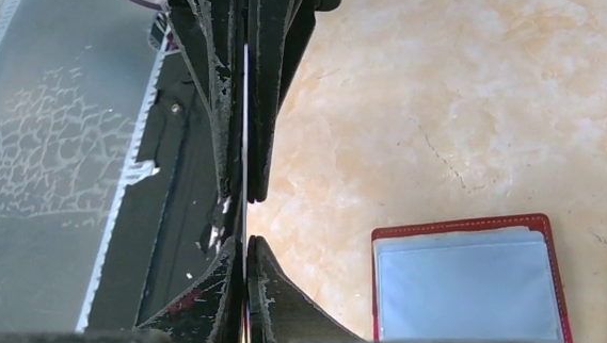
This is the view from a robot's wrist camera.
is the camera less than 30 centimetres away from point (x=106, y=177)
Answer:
Nope
